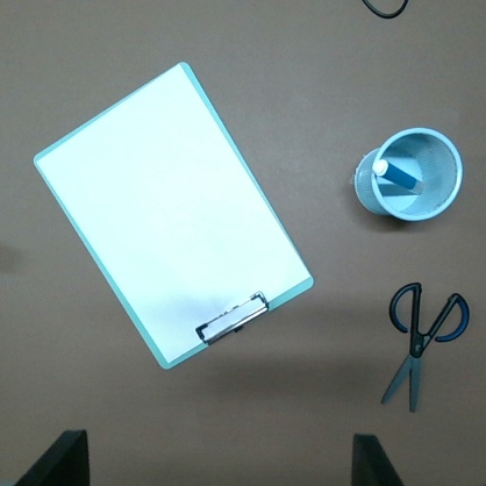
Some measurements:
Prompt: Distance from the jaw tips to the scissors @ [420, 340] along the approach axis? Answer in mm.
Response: 383 mm

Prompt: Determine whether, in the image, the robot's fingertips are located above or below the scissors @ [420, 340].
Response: below

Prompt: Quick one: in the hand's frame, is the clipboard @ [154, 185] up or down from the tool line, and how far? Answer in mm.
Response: up by 130 mm

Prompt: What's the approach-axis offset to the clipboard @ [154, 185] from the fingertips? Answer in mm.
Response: 401 mm

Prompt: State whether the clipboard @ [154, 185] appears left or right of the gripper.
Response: left

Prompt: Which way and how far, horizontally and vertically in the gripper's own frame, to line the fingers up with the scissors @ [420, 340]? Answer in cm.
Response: right by 21.9 cm, down by 5.8 cm

